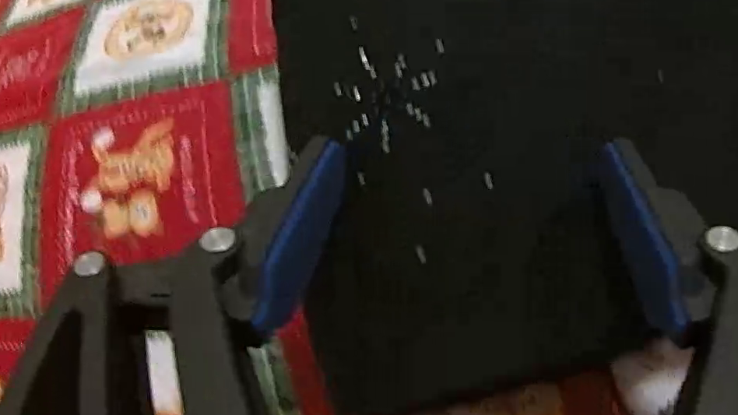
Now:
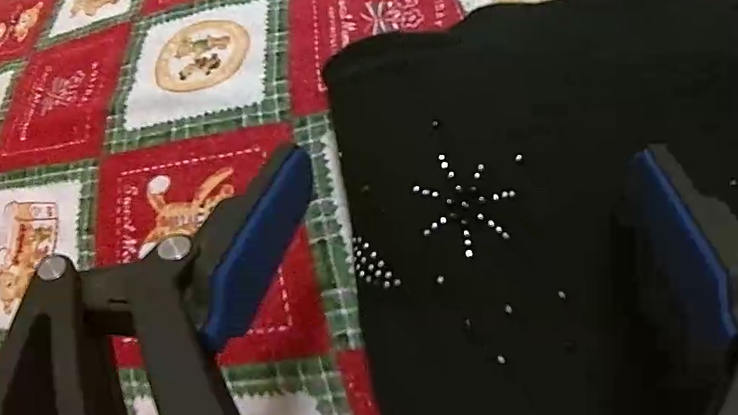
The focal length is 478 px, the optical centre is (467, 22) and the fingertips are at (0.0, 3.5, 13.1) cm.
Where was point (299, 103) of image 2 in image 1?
[236, 63]
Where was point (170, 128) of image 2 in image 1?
[116, 91]
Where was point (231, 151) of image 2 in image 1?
[173, 107]
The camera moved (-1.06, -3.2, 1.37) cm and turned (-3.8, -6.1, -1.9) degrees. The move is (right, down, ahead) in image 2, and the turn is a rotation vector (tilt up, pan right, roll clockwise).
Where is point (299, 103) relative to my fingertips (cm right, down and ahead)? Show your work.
Same point in image 1: (236, 63)
Lens distortion: significant, but it mostly cancels in the depth
Corrected for the turn = (236, 63) rotated by (3.8, 6.1, 1.9) degrees = (296, 24)
Parallax in y = 24 - 103 = -79 px
Pixels from centre = 24 - 22 = 2 px
Depth = (focal length · move down - pixels from centre · move ahead) / parallax = (478 · (-3.2) - 2 · 1.37) / (-79) = (-1529.6 - 2.74) / (-79) = -1532.34 / (-79) = 19.4 cm
Right of the camera ≈ -7.2 cm
Down from the camera ≈ 3.5 cm
Offset = (right, down, depth) - fingertips = (-7.2, 3.5, 19.4) - (0.0, 3.5, 13.1) = (-7.2, 0.0, 6.3) cm
Between the fingers? no
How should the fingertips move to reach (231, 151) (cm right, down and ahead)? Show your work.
Same point in image 1: (173, 107)
Lens distortion: significant, but it mostly cancels in the depth
Corrected for the turn = (173, 107) rotated by (3.8, 6.1, 1.9) degrees = (239, 62)
Parallax in y = 62 - 151 = -89 px
Pixels from centre = 62 - 22 = 40 px
Depth = (focal length · move down - pixels from centre · move ahead) / parallax = (478 · (-3.2) - 40 · 1.37) / (-89) = (-1529.6 - 54.8) / (-89) = -1584.4 / (-89) = 17.8 cm
Right of the camera ≈ -9.9 cm
Down from the camera ≈ 5.4 cm
Offset = (right, down, depth) - fingertips = (-9.9, 5.4, 17.8) - (0.0, 3.5, 13.1) = (-9.9, 1.9, 4.7) cm
Between the fingers? no
